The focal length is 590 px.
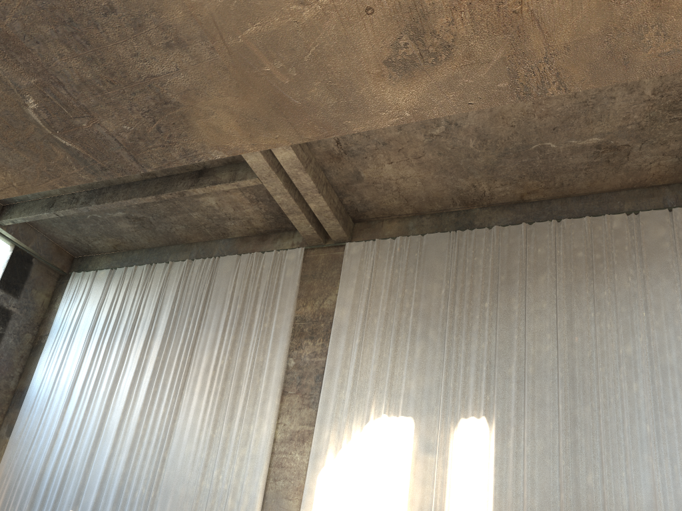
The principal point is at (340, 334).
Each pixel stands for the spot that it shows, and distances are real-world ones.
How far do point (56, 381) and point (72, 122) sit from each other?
1286 cm

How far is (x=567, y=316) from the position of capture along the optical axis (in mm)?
11017

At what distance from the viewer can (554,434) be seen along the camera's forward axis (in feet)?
33.4

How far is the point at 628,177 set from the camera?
37.9ft

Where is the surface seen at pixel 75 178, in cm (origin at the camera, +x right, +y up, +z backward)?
(-216, 127, -476)

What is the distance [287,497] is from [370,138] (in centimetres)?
732

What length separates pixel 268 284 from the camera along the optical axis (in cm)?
1411

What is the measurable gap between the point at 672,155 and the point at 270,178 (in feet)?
25.5

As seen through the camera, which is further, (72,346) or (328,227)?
(72,346)

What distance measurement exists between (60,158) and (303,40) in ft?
7.73

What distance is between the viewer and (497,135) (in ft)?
36.1

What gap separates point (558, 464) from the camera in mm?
9958

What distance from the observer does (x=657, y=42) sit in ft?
9.83

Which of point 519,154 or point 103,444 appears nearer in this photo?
point 519,154

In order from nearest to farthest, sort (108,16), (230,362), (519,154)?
1. (108,16)
2. (519,154)
3. (230,362)

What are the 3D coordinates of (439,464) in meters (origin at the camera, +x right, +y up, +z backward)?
(1.78, -2.37, -10.63)

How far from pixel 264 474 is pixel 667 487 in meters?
7.26

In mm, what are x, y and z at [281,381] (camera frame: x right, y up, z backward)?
(-1305, -1030, -12815)

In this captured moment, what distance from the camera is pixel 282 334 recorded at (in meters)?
13.3

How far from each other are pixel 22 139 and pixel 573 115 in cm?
914

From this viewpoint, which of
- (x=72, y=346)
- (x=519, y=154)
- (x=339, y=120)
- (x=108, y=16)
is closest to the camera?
(x=108, y=16)

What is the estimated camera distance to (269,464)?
1218cm
